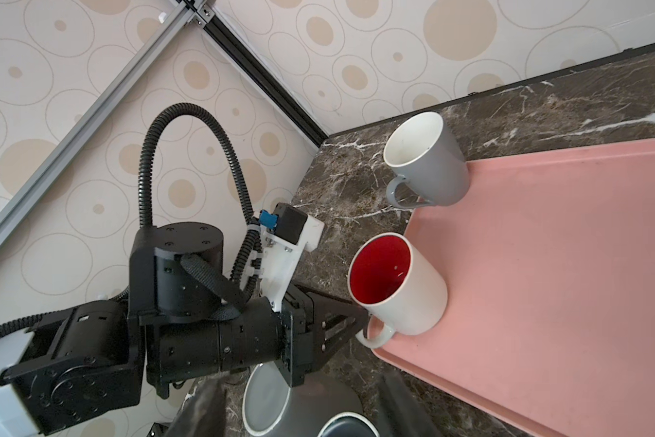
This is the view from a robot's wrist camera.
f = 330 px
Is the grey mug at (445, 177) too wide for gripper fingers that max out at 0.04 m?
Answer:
yes
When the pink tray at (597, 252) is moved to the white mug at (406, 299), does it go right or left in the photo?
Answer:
left
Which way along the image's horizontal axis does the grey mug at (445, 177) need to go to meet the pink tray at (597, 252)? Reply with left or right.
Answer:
right
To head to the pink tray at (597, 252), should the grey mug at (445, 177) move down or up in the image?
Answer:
down
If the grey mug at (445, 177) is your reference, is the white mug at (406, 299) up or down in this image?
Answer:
down
